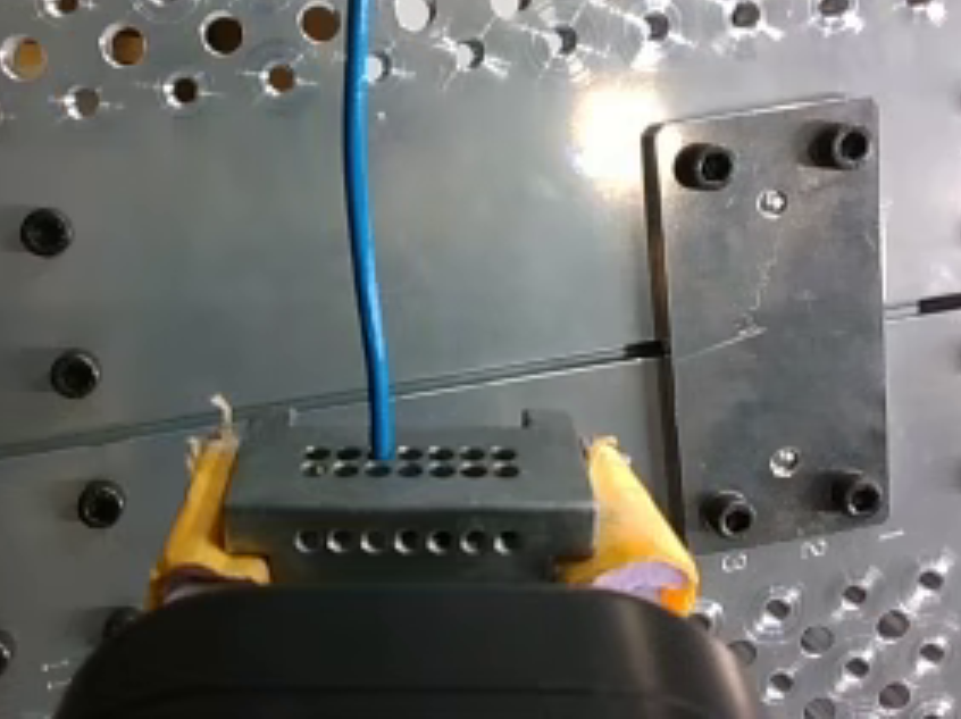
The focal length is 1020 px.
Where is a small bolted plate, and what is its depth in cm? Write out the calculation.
Position in the image: (768, 240)
Endpoints: (761, 109), (774, 538)
Size in the image = sqrt((774 - 761)**2 + (538 - 109)**2) = 429 px
Physical size ~ 9.9 cm
Depth = focal length * physical size / size in the image = 1020 * 9.9 / 429 = 23.5 cm
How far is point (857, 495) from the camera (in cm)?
24.2
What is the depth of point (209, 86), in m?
0.21
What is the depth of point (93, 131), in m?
0.21
